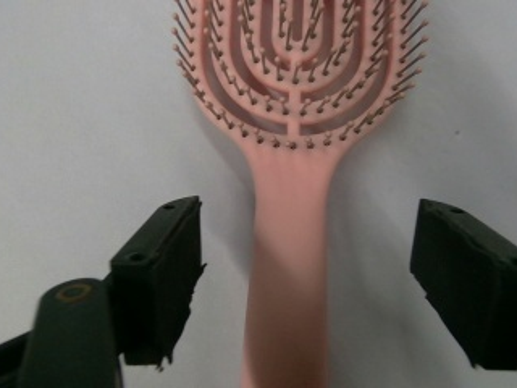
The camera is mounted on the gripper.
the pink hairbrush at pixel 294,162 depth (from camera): 98 mm
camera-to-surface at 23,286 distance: 128 mm
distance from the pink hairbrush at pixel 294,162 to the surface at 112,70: 74 mm
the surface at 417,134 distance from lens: 116 mm
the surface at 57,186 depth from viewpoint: 126 mm
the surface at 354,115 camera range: 102 mm
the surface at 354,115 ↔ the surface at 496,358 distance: 68 mm
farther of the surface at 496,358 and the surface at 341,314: the surface at 341,314
